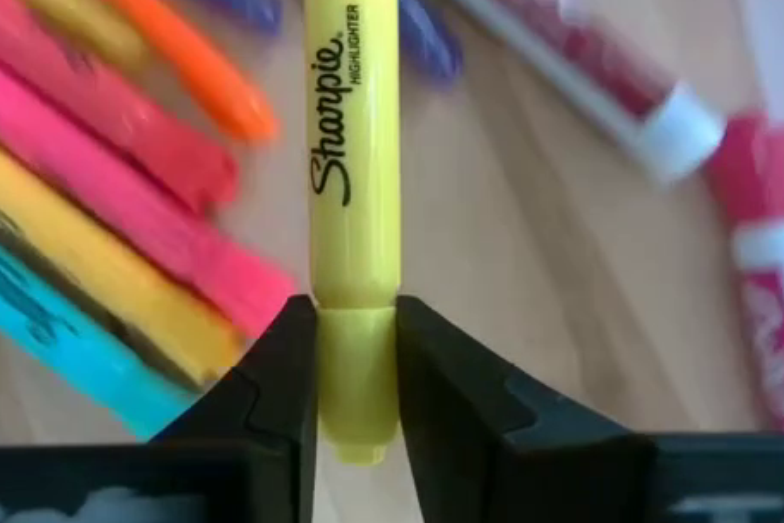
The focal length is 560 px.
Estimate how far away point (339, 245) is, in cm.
9.5
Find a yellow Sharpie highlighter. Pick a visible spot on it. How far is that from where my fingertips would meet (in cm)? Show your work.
Where the fingertips would meet: at (364, 326), depth ≈ 10.9 cm
Yellow Sharpie highlighter: at (353, 169), depth ≈ 9.4 cm
Ahead = object depth - fingertip depth = 9.4 - 10.9 = -1.5 cm
Right of the fingertips ≈ -0.3 cm
Down from the fingertips ≈ -2.9 cm
Straight-line distance = √(ahead² + right² + down²) = √((-1.5)² + (-0.3)² + (-2.9)²) = 3.3 cm
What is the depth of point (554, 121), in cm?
15.2
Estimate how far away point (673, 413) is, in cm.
14.6
